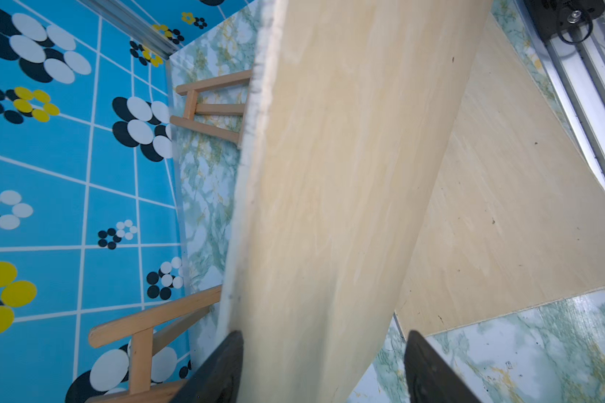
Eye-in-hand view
The forward offset of the plywood board at [524, 240] from the gripper's fingertips along the approach axis is 21 cm.
Relative to my fingers, the plywood board at [524, 240] is on my right.
